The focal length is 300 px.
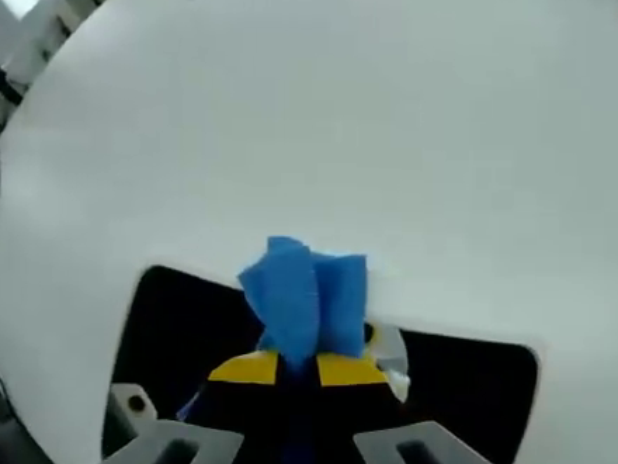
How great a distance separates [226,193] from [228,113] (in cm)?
6.8

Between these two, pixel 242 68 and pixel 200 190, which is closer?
pixel 200 190

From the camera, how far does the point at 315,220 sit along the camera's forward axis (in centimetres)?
15.8

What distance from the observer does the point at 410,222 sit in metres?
0.15

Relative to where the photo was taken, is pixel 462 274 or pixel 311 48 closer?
pixel 462 274

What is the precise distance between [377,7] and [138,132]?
0.824 feet

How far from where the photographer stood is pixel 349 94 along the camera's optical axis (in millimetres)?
184

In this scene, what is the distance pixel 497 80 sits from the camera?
0.17 m

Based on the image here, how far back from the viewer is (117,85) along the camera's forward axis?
25.5cm

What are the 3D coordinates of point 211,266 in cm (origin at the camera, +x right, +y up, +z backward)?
(-5.4, -2.0, -15.9)

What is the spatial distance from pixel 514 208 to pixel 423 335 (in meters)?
0.09

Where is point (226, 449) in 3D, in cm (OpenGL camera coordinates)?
(-1.7, -5.0, -5.2)

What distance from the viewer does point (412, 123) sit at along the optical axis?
168 millimetres

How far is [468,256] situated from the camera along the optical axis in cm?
13.7

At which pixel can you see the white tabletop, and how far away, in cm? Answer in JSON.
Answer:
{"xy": [351, 114], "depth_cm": 17.8}

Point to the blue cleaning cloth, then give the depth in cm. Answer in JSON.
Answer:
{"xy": [302, 297], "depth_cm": 10.8}

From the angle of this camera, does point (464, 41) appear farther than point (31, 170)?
No

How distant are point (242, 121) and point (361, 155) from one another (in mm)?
87

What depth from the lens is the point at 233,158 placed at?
0.18 metres

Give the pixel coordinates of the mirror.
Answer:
(167, 325)
